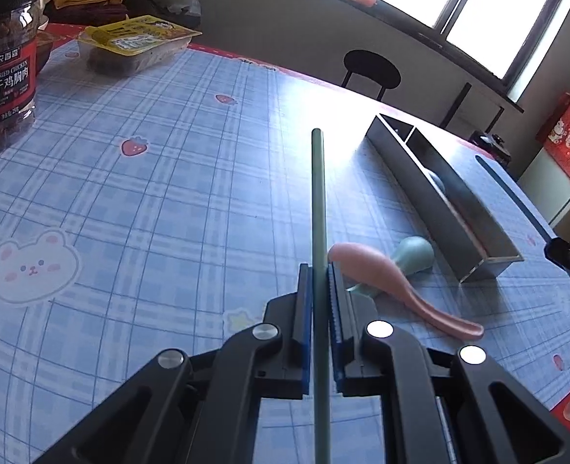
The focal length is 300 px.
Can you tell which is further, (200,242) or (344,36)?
(344,36)

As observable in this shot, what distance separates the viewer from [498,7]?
0.993m

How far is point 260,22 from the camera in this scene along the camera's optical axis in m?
1.002

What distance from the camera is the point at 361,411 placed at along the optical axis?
5.95 inches

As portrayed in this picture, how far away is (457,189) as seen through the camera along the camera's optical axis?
356 millimetres

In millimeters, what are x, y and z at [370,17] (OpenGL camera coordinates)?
(347, 911, -1006)

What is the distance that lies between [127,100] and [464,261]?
39.4 cm

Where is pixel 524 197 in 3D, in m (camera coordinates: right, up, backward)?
(0.595, 0.070, -0.571)

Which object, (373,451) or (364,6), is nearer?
(373,451)

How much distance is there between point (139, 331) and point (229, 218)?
0.109 metres

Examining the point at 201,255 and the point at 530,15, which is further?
the point at 530,15

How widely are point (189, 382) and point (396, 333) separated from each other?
0.191 feet

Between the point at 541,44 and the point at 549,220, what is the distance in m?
1.134

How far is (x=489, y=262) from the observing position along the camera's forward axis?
0.234 metres

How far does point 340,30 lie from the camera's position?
3.440 feet

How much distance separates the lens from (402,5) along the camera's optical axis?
1.060m

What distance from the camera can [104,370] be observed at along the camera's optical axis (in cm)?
12.1
